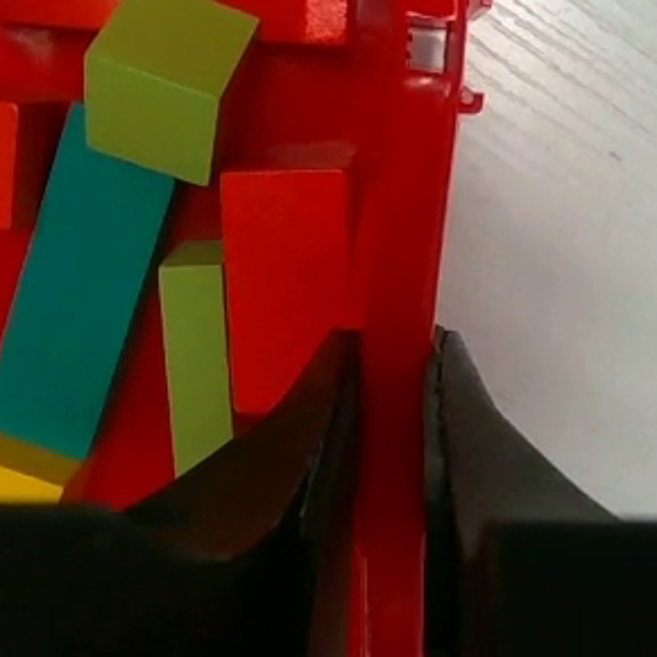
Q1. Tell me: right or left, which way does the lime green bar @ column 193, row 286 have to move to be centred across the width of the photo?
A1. right

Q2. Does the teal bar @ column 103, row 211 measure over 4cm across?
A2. no

